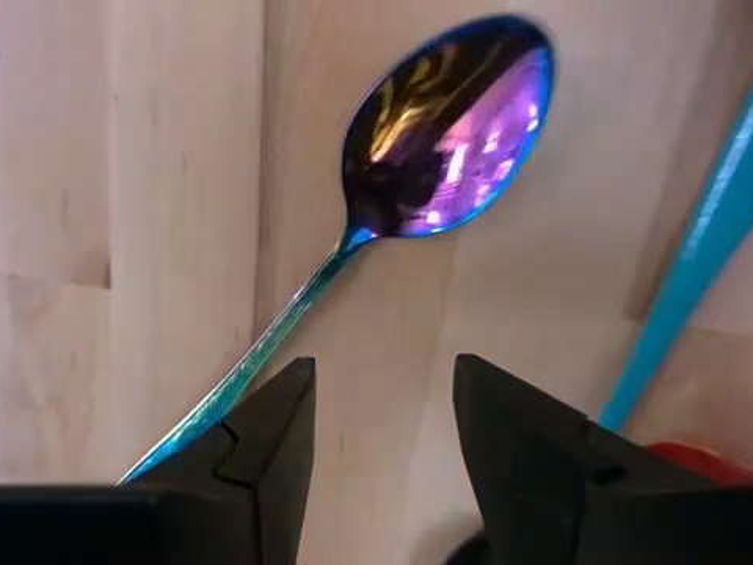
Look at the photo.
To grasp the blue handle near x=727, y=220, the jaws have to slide right.
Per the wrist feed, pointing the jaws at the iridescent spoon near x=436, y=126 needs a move up.
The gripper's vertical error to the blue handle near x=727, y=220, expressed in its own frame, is 0.03 meters up.
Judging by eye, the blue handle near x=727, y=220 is 0.11 meters from the camera.
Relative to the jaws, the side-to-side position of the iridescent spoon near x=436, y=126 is 0.01 meters right.
